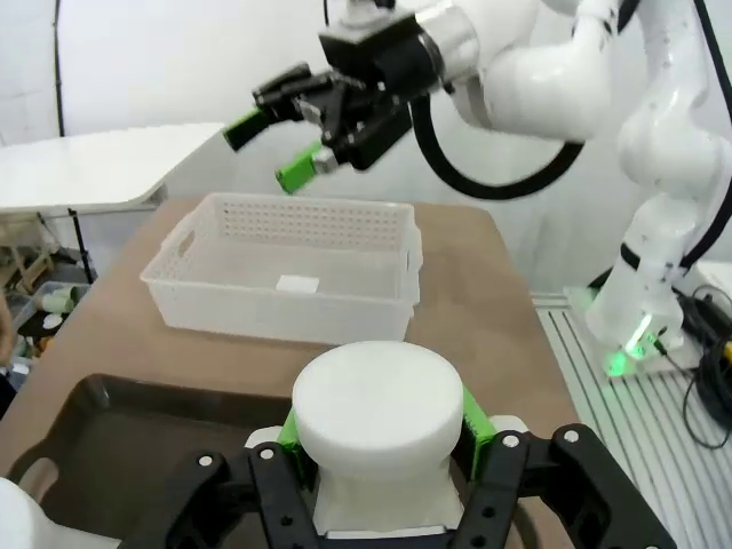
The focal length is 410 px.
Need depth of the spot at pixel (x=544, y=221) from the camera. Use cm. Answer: 143.8
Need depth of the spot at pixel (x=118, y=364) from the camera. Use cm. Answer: 38.2
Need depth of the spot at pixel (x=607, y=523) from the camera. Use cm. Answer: 6.9
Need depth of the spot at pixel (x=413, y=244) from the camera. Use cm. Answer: 47.5
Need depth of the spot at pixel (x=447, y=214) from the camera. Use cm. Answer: 70.1
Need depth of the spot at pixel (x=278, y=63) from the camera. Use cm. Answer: 117.0
